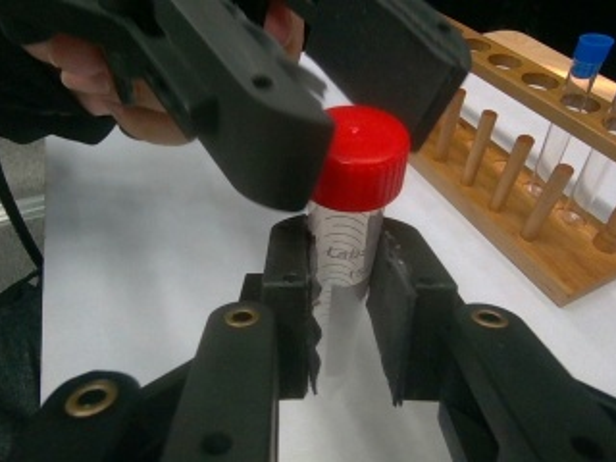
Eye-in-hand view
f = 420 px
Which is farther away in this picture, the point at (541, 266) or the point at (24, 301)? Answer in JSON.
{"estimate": "point at (24, 301)"}

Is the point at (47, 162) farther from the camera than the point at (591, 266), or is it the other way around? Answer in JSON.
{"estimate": "point at (47, 162)"}

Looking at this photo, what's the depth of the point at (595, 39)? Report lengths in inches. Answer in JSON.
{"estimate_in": 9.1}

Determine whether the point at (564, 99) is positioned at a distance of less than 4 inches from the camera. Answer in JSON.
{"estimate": false}

